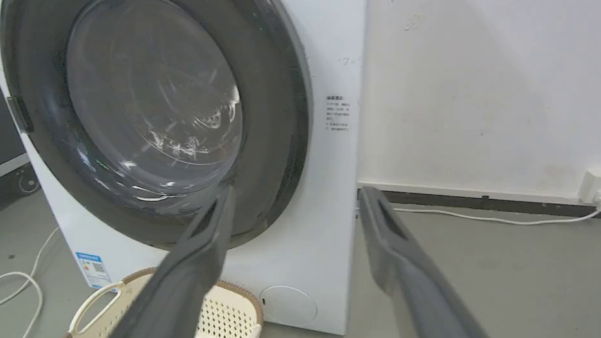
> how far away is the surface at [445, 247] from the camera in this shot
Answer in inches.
34.2 in
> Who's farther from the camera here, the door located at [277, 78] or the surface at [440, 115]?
the surface at [440, 115]
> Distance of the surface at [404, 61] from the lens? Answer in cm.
87.4 cm
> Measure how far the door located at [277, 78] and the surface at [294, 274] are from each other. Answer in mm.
349 mm
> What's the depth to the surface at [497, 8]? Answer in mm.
783 mm
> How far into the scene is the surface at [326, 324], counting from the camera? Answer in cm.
60.5 cm
